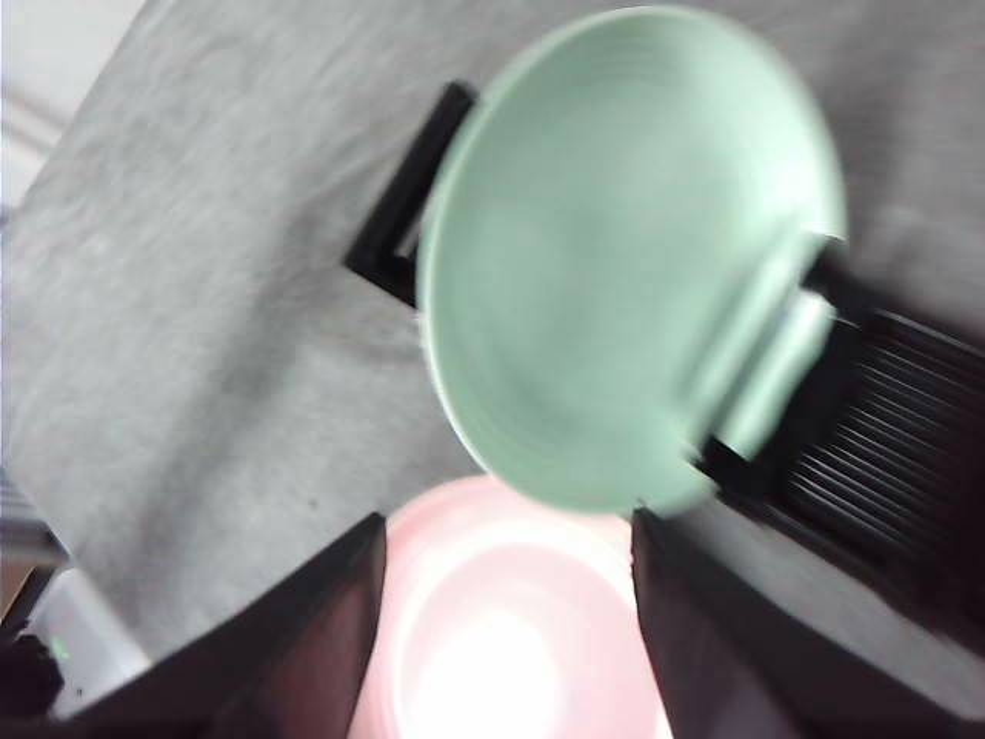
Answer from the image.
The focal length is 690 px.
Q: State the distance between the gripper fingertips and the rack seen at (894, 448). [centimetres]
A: 24.1 centimetres
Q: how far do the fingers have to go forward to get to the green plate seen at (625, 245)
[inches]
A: 7.3 inches
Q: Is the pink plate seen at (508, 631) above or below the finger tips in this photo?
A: below
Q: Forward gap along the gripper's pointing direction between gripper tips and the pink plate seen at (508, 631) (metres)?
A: 0.175 metres
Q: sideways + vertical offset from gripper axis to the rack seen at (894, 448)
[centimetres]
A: right by 16.6 centimetres, down by 6.8 centimetres
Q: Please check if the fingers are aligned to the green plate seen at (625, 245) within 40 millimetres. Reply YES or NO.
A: NO
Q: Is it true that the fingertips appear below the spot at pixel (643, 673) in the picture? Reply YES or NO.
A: NO
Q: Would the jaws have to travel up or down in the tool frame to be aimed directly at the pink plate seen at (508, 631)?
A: down
